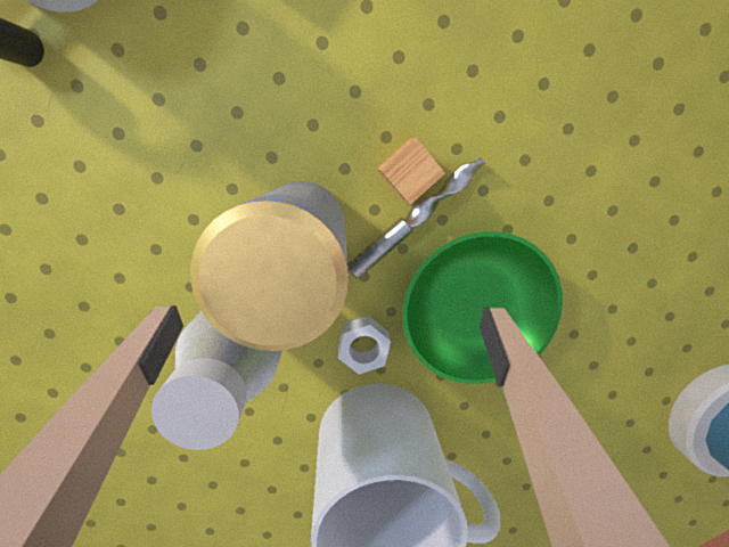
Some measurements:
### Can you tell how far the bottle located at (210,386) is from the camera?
14.0 centimetres.

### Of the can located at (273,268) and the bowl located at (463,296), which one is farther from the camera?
The bowl.

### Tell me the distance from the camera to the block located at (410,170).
23.1 centimetres.

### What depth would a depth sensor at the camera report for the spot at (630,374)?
30.8 centimetres.

